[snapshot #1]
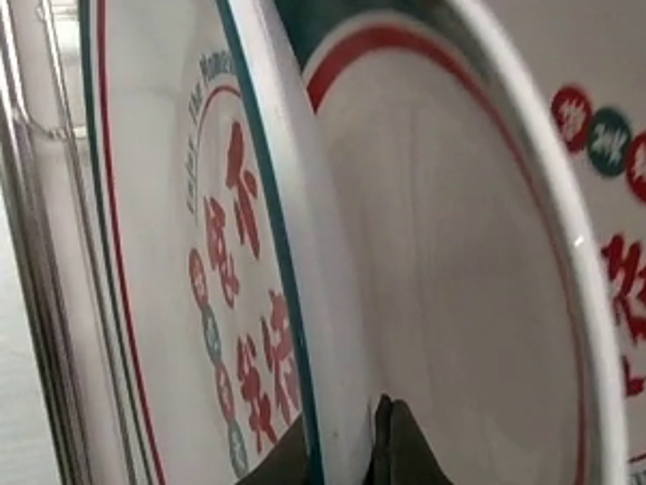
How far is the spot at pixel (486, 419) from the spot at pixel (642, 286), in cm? Approx. 5 cm
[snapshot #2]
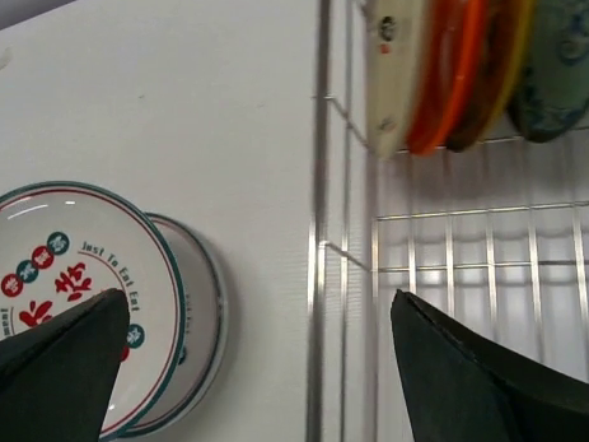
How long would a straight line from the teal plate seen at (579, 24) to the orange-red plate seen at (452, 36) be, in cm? Approx. 9 cm
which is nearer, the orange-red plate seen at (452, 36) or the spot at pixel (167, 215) The orange-red plate seen at (452, 36)
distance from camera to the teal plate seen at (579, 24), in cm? Approx. 30 cm
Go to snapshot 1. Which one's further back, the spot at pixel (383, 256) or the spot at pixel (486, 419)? The spot at pixel (383, 256)
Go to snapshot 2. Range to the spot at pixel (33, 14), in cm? Approx. 68 cm
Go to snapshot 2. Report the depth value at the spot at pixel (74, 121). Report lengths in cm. Approx. 58 cm
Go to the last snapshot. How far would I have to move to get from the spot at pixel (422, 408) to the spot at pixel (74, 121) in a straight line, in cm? Approx. 57 cm
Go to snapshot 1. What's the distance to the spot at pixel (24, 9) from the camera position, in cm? Approx. 31 cm
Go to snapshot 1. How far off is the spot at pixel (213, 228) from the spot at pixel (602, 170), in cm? Approx. 10 cm
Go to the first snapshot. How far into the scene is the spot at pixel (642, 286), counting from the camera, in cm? Approx. 21 cm
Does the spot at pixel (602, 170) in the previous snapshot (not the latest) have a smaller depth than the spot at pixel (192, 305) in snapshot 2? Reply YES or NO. YES
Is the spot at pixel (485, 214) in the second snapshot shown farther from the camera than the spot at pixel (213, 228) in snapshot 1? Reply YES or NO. YES
